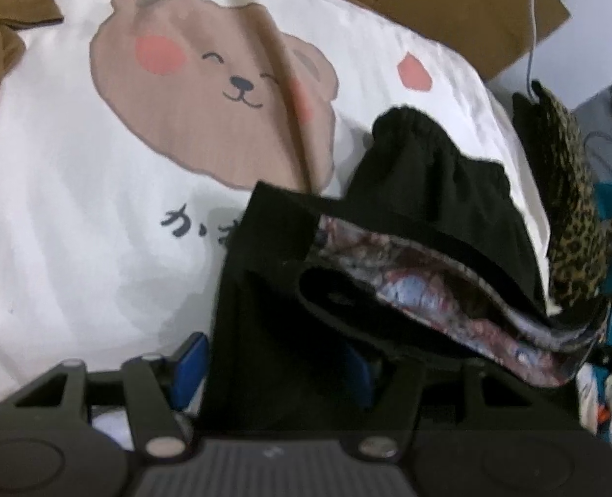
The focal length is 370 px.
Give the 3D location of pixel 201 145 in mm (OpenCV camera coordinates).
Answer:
(-58, -58, 194)

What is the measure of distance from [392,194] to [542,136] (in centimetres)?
39.1

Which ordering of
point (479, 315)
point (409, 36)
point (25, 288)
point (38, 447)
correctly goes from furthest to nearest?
point (409, 36), point (479, 315), point (25, 288), point (38, 447)

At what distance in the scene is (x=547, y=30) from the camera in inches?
15.06

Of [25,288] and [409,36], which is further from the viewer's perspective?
[409,36]

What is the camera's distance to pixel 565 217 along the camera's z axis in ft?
1.27

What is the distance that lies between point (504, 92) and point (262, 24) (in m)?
0.47

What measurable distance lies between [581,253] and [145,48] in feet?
1.78

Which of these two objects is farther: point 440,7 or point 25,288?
point 440,7

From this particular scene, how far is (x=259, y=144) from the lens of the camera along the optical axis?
0.22 metres

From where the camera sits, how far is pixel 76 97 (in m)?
0.16

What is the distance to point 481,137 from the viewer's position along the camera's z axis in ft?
1.31

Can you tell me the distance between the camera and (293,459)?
5.8 centimetres

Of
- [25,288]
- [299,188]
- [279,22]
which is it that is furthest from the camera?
[279,22]

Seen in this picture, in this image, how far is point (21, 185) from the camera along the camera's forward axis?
13.3cm

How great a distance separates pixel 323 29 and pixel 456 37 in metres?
0.27

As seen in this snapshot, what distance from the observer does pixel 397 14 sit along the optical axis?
1.401 ft

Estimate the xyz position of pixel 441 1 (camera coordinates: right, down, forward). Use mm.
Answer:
(196, -341, 394)

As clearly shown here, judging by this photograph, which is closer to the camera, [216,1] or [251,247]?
[251,247]

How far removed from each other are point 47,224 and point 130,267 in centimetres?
4.6

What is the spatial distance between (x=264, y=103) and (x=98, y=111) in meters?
0.11

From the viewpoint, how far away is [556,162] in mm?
403

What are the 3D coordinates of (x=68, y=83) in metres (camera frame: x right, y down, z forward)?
(-0.134, -0.097, 0.161)
